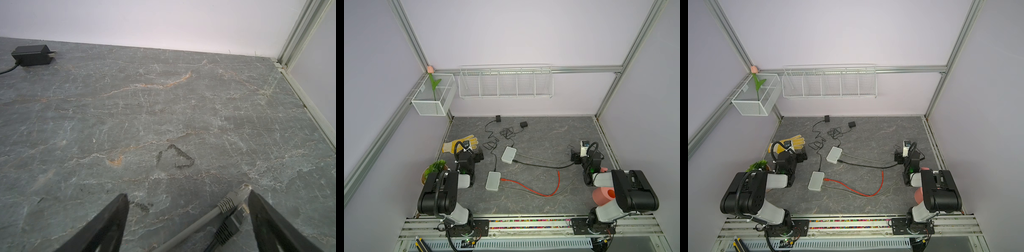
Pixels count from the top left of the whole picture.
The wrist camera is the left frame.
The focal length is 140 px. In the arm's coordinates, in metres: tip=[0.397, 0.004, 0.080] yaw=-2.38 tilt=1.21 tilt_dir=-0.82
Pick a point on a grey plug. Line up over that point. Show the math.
Grey plug: at (236, 197)
Going straight down, the gripper lands at: (184, 222)
Offset right in the image ≈ 0.055 m
Offset up in the image ≈ 0.018 m
Image right, in the arm's axes = (cos(yaw), sin(yaw)) = (cos(-2.38), sin(-2.38)) = (-0.724, -0.690)
Image up, in the arm's axes = (-sin(yaw), cos(yaw)) = (0.690, -0.724)
Move = offset right × image right + offset up × image up = 0.055 × (-0.724, -0.690) + 0.018 × (0.690, -0.724) = (-0.027, -0.051) m
New position = tip + move = (0.397, 0.004) + (-0.027, -0.051) = (0.370, -0.047) m
Length of the move = √((-0.027)² + (-0.051)²) = 0.058 m
Lined up before moving (within 0.02 m)? 0.058 ≥ 0.02, so no
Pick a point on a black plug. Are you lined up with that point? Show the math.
Black plug: at (231, 224)
Going straight down, the gripper lands at: (184, 222)
Offset right in the image ≈ 0.046 m
Offset up in the image ≈ -0.004 m
Image right, in the arm's axes = (cos(yaw), sin(yaw)) = (cos(-2.38), sin(-2.38)) = (-0.724, -0.690)
Image up, in the arm's axes = (-sin(yaw), cos(yaw)) = (0.690, -0.724)
Move = offset right × image right + offset up × image up = 0.046 × (-0.724, -0.690) + (-0.004) × (0.690, -0.724) = (-0.036, -0.029) m
New position = tip + move = (0.397, 0.004) + (-0.036, -0.029) = (0.361, -0.025) m
Length of the move = √((-0.036)² + (-0.029)²) = 0.046 m
Lined up (within 0.02 m)? 0.046 ≥ 0.02, so no
